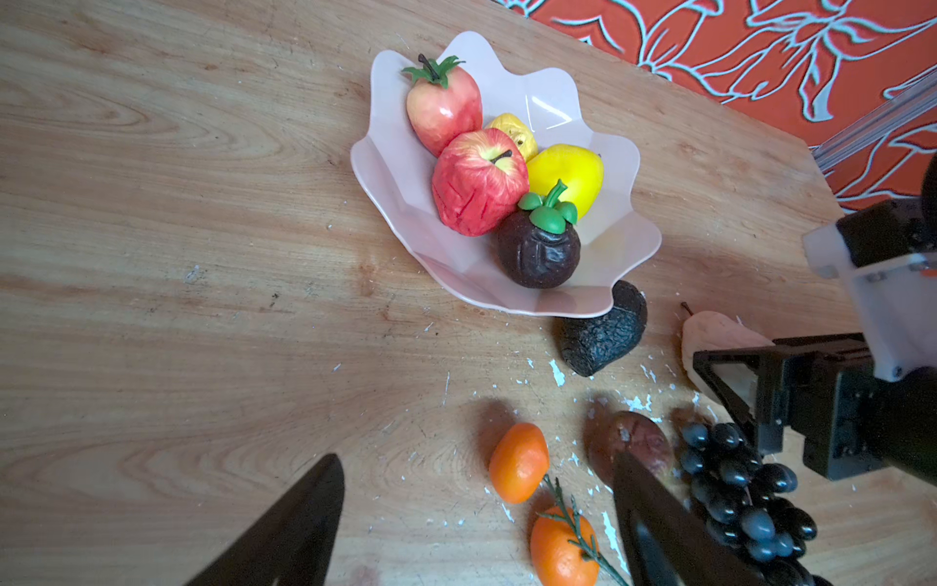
In the wrist view, the vertical jog that puts the tool tip in line with the small yellow fruit near x=515, y=133 is 7 centimetres up.
Distance from the claw tips to the avocado near x=597, y=340 is estimated at 17 centimetres.
Lining my fingers up with the small yellow fruit near x=515, y=133 takes a sideways move of 3 centimetres right.
In the gripper's forward direction, the gap from the tips to the small yellow fruit near x=515, y=133 measures 23 centimetres.
